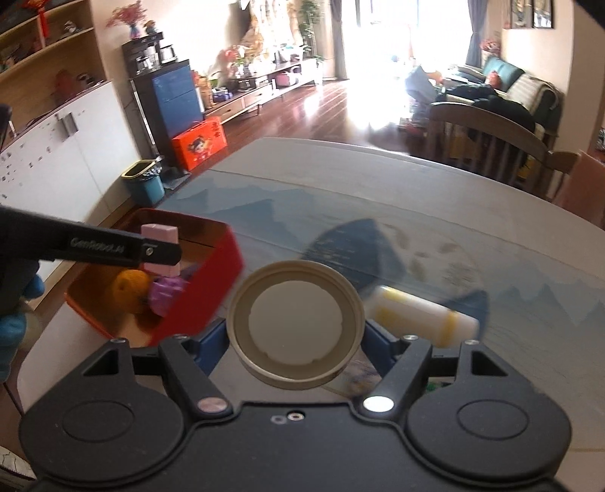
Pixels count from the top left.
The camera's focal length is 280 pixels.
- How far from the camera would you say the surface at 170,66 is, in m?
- About 1.645m
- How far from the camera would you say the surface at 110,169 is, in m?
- About 1.599m
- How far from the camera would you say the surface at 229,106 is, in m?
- About 2.434m
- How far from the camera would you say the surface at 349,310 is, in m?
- About 0.139m
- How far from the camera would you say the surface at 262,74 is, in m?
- About 2.773m
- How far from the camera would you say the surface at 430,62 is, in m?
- About 3.162m
